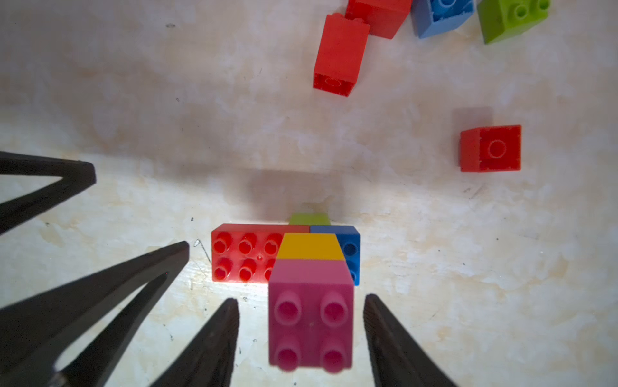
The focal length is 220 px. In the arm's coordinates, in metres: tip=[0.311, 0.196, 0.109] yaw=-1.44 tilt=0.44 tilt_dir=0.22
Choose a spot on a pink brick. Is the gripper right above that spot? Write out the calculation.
Pink brick: at (310, 322)
Where the gripper would land: (302, 309)
Offset right in the image ≈ 0.004 m
Offset up in the image ≈ 0.007 m (as if seen from straight overhead; perspective puts the point's pixel below the landing spot)
Image right, in the arm's axes = (cos(yaw), sin(yaw)) = (cos(-1.44), sin(-1.44)) = (0.130, -0.991)
Image up, in the arm's axes = (-sin(yaw), cos(yaw)) = (0.991, 0.130)
Move = offset right * image right + offset up * image up = 0.004 * (0.130, -0.991) + 0.007 * (0.991, 0.130) = (0.007, -0.003) m
New position = tip + move = (0.311, 0.196) + (0.007, -0.003) = (0.318, 0.193) m
Distance to move = sqrt(0.007^2 + (-0.003)^2) = 0.008 m
Lined up (within 0.02 m)? 0.008 < 0.02, so yes
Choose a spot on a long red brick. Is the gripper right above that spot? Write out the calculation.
Long red brick: at (244, 255)
Where the gripper would land: (302, 309)
Offset right in the image ≈ -0.039 m
Offset up in the image ≈ 0.008 m
Image right, in the arm's axes = (cos(yaw), sin(yaw)) = (cos(-1.44), sin(-1.44)) = (0.130, -0.991)
Image up, in the arm's axes = (-sin(yaw), cos(yaw)) = (0.991, 0.130)
Move = offset right * image right + offset up * image up = -0.039 * (0.130, -0.991) + 0.008 * (0.991, 0.130) = (0.003, 0.040) m
New position = tip + move = (0.311, 0.196) + (0.003, 0.040) = (0.314, 0.236) m
Distance to move = sqrt(0.003^2 + 0.040^2) = 0.040 m
Lined up (within 0.02 m)? 0.040 >= 0.02, so no
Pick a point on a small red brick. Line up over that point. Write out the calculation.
Small red brick: at (490, 148)
Where the gripper would land: (302, 309)
Offset right in the image ≈ 0.140 m
Offset up in the image ≈ 0.076 m
Image right, in the arm's axes = (cos(yaw), sin(yaw)) = (cos(-1.44), sin(-1.44)) = (0.130, -0.991)
Image up, in the arm's axes = (-sin(yaw), cos(yaw)) = (0.991, 0.130)
Move = offset right * image right + offset up * image up = 0.140 * (0.130, -0.991) + 0.076 * (0.991, 0.130) = (0.094, -0.129) m
New position = tip + move = (0.311, 0.196) + (0.094, -0.129) = (0.405, 0.067) m
Distance to move = sqrt(0.094^2 + (-0.129)^2) = 0.160 m
Lined up before moving (within 0.02 m)? 0.160 >= 0.02, so no
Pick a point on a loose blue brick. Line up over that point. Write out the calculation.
Loose blue brick: at (441, 14)
Where the gripper would land: (302, 309)
Offset right in the image ≈ 0.101 m
Offset up in the image ≈ 0.171 m
Image right, in the arm's axes = (cos(yaw), sin(yaw)) = (cos(-1.44), sin(-1.44)) = (0.130, -0.991)
Image up, in the arm's axes = (-sin(yaw), cos(yaw)) = (0.991, 0.130)
Move = offset right * image right + offset up * image up = 0.101 * (0.130, -0.991) + 0.171 * (0.991, 0.130) = (0.183, -0.078) m
New position = tip + move = (0.311, 0.196) + (0.183, -0.078) = (0.494, 0.118) m
Distance to move = sqrt(0.183^2 + (-0.078)^2) = 0.199 m
Lined up before moving (within 0.02 m)? 0.199 >= 0.02, so no
